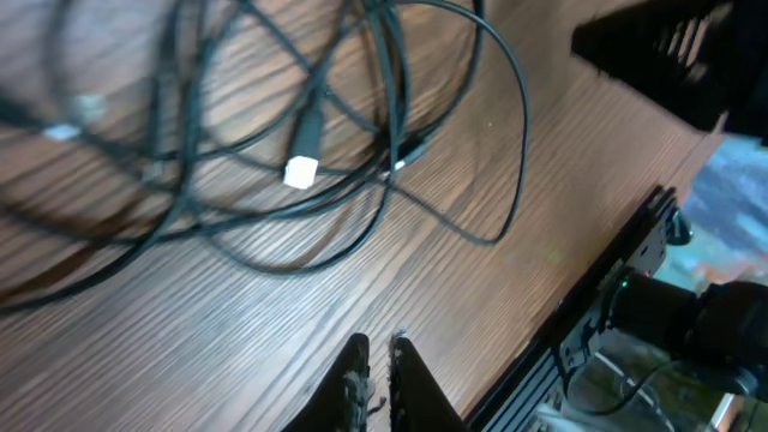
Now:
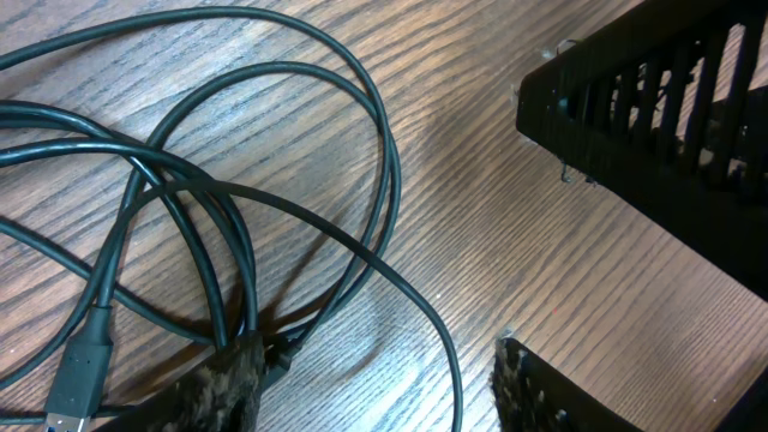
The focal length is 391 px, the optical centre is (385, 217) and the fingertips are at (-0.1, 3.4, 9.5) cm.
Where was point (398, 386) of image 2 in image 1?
[461, 185]
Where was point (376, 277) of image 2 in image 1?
[460, 105]
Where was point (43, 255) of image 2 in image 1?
[281, 48]
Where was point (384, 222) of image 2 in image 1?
[470, 66]
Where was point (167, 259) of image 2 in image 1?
[351, 66]
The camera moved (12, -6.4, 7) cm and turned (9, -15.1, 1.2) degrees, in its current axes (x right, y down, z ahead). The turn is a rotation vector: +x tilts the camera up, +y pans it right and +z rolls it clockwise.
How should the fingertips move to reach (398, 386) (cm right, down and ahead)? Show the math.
Same point in image 1: (461, 185)
Lens distortion: small
Without the rotation = (461, 185) rotated by (-9, 15.1, -1.2) degrees = (577, 244)
Parallax in x = 577 − 398 = 179 px
Pixels from centre = 577 − 385 = 192 px
Depth = (focal length × move right − pixels from centre × move ahead) / parallax = (391 × 12 − 192 × 7) / 179 = (4692 − 1344) / 179 = 3348 / 179 = 18.7 cm
Right of the camera = (x − centre x) × depth / focal length = (398 − 385) × 18.7 / 391 = 0.6 cm
Down from the camera = (y − centre y) × depth / focal length = (386 − 217) × 18.7 / 391 = 8.1 cm
From the fingertips = (right, down, depth) − fingertips = (0.6, 8.1, 18.7) − (-0.1, 3.4, 9.5) = (0.7, 4.7, 9.2) cm
Would closing now pinch that exact spot? no
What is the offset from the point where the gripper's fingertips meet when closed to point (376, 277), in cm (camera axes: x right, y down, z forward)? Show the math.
Same point in image 1: (460, 105)
Lens distortion: small
Without the rotation = (460, 105) rotated by (-9, 15.1, -1.2) degrees = (569, 160)
Parallax in x = 569 − 376 = 193 px
Pixels from centre = 569 − 385 = 184 px
Depth = (focal length × move right − pixels from centre × move ahead) / parallax = (391 × 12 − 184 × 7) / 193 = (4692 − 1288) / 193 = 3404 / 193 = 17.6 cm
Right of the camera = (x − centre x) × depth / focal length = (376 − 385) × 17.6 / 391 = -0.4 cm
Down from the camera = (y − centre y) × depth / focal length = (277 − 217) × 17.6 / 391 = 2.7 cm
From the fingertips = (right, down, depth) − fingertips = (-0.4, 2.7, 17.6) − (-0.1, 3.4, 9.5) = (-0.3, -0.7, 8.1) cm
Would closing now pinch that exact spot? no
